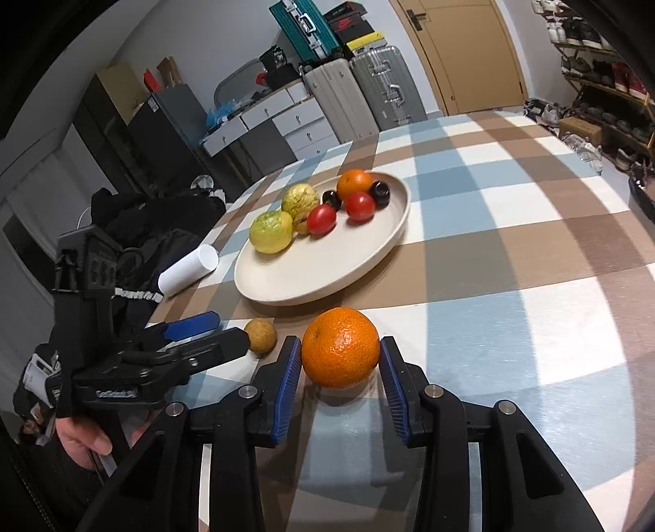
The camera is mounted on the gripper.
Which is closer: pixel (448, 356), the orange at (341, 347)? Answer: The orange at (341, 347)
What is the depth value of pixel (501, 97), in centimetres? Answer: 145.4 centimetres
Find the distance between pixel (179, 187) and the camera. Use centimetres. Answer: 191.5 centimetres
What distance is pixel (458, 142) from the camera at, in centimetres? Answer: 31.3 centimetres
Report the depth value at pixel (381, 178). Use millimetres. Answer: 272 millimetres
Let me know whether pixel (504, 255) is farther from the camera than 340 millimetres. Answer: No
